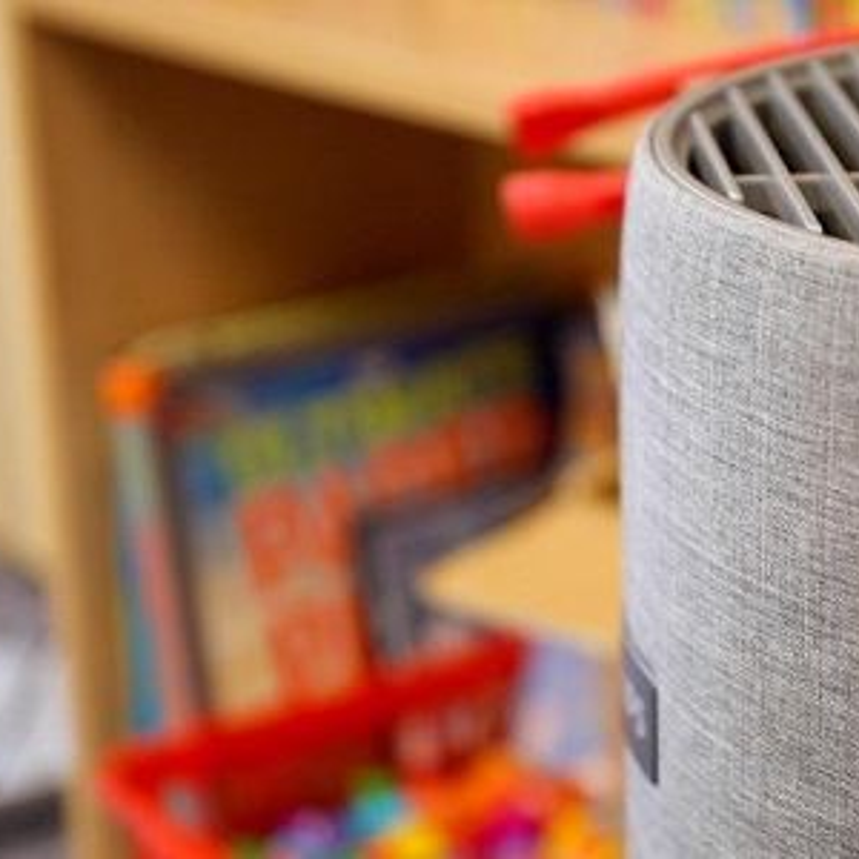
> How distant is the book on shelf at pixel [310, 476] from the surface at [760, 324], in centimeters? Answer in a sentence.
The direct distance between the surface at [760, 324] and the book on shelf at pixel [310, 476] works out to 88.9 centimeters.
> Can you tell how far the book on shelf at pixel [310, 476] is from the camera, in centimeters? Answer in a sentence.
The book on shelf at pixel [310, 476] lies at roughly 147.2 centimeters from the camera.
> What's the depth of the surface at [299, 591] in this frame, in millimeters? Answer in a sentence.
In camera coordinates, the surface at [299, 591] has a depth of 1474 millimeters.
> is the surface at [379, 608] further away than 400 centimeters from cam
no
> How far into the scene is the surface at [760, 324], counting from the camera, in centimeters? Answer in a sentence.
The surface at [760, 324] has a depth from the camera of 60.1 centimeters.
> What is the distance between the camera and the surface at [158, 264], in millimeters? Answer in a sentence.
Looking through the camera, the surface at [158, 264] is about 1433 millimeters away.
